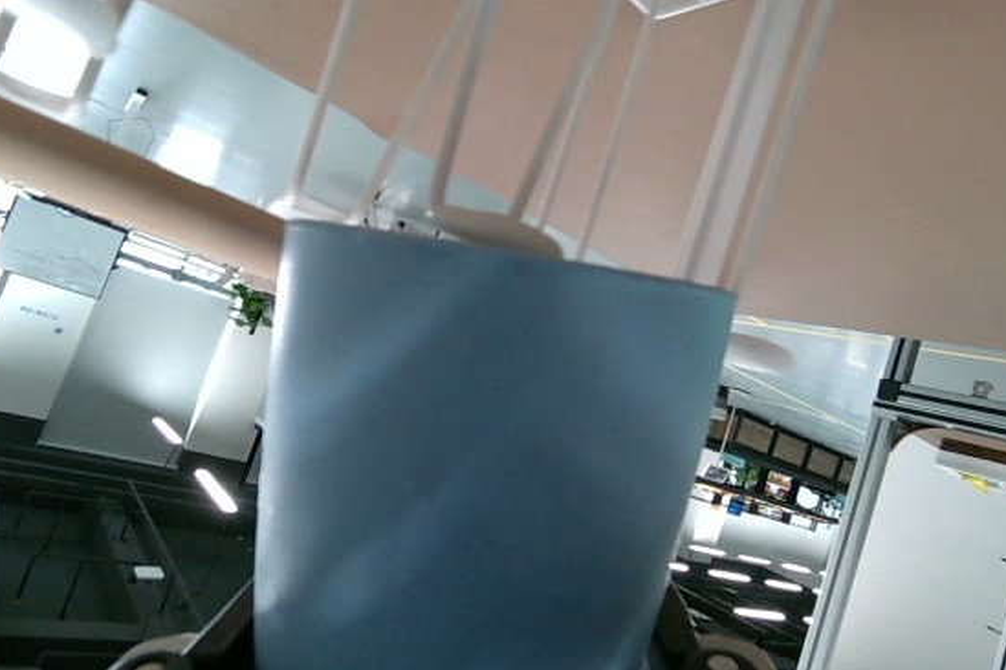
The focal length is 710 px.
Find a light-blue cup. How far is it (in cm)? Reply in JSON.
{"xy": [490, 414], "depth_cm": 9.1}
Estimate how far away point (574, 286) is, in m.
0.088
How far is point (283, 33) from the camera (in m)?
0.473
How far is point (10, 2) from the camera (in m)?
0.080
